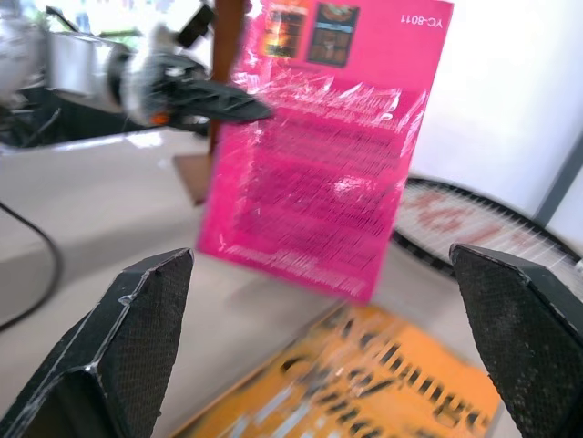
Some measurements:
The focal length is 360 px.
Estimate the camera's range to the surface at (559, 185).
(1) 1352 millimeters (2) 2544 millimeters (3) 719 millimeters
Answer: 3
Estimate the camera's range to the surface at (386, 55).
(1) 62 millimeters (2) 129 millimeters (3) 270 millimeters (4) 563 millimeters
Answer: 3
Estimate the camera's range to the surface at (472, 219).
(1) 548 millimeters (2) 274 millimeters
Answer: 1
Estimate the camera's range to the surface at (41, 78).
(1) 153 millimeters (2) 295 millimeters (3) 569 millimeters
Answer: 2
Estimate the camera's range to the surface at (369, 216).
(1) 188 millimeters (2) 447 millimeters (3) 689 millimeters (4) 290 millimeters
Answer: 4
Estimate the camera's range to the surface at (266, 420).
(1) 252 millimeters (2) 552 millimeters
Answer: 1
